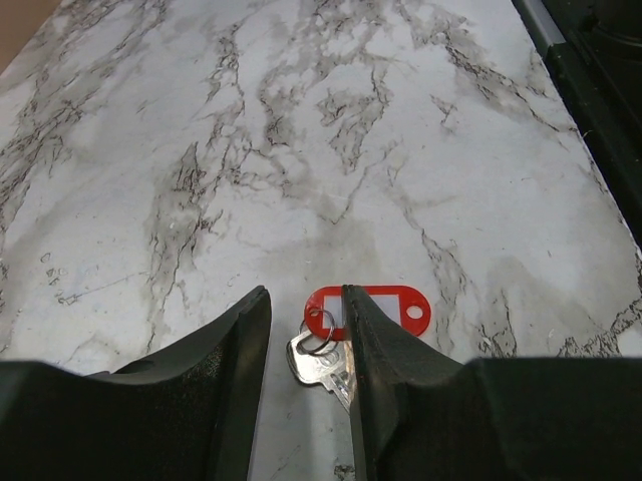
The nearer to the camera, of the spot at x=501, y=344 and the spot at x=32, y=366, is the spot at x=32, y=366.
In this photo, of the spot at x=48, y=464 and the spot at x=145, y=145, the one closer to the camera is the spot at x=48, y=464.
The distance between the lens and the spot at x=454, y=151 is 19.7 centimeters.
